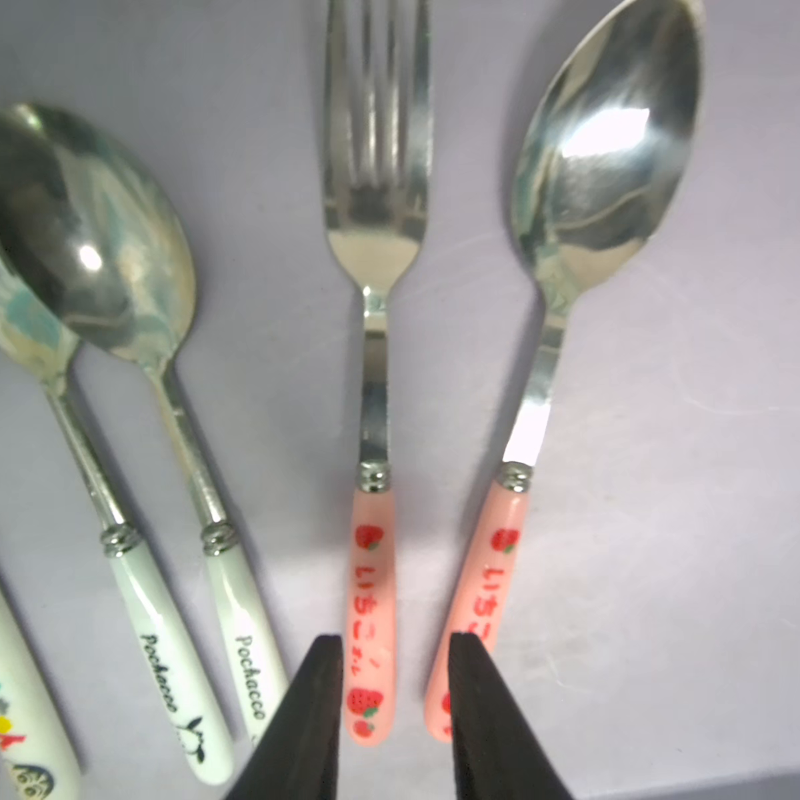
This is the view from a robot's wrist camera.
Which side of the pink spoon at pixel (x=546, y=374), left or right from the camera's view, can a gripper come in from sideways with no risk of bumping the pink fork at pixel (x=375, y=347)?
right
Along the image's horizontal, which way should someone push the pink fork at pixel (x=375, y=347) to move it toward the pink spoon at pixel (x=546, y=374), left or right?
right
